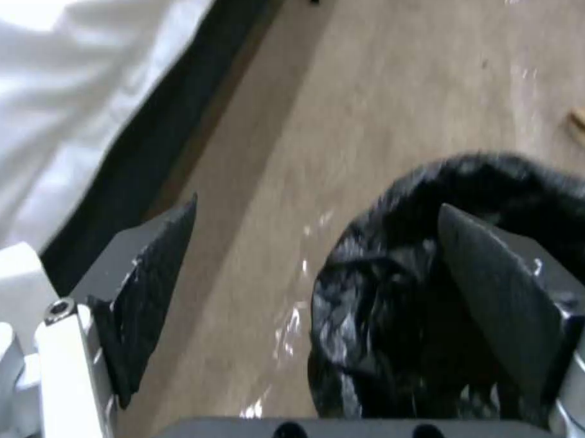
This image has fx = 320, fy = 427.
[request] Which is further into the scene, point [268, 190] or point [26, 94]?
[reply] point [268, 190]
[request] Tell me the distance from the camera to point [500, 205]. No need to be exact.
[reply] approx. 257 millimeters
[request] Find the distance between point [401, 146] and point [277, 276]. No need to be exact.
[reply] approx. 311 millimeters
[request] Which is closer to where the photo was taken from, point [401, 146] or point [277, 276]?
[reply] point [277, 276]
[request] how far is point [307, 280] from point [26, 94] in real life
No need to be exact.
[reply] approx. 397 millimeters
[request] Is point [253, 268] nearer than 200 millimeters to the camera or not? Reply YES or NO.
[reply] NO
